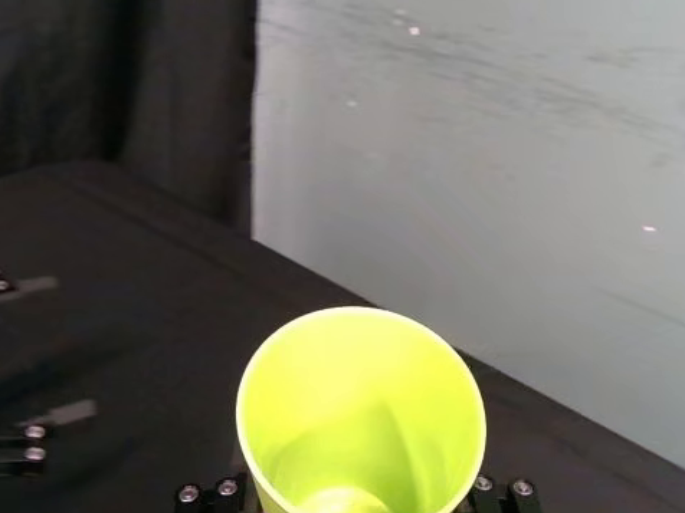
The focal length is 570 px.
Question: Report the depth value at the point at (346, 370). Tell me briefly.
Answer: The point at (346, 370) is at a depth of 0.166 meters.

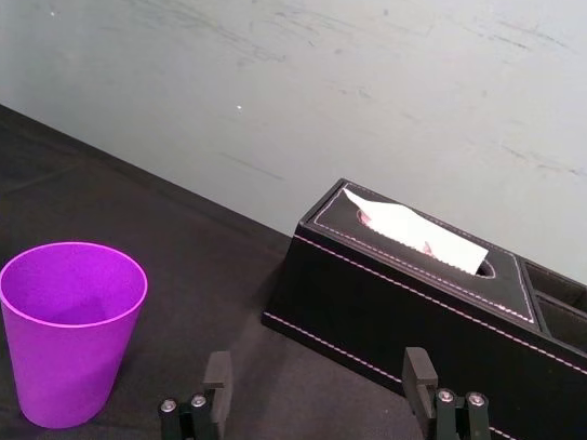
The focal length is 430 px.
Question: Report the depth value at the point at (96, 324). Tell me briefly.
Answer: The point at (96, 324) is at a depth of 0.179 meters.

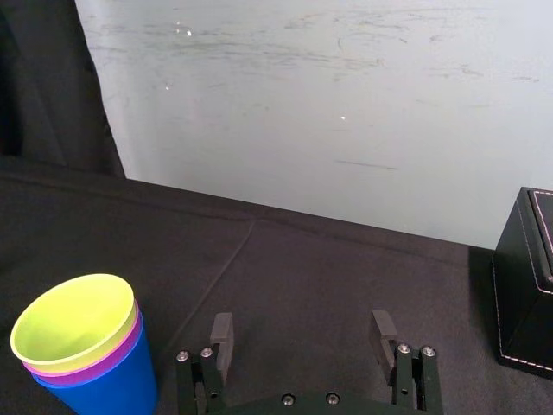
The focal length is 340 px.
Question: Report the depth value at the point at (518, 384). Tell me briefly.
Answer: The point at (518, 384) is at a depth of 0.257 meters.

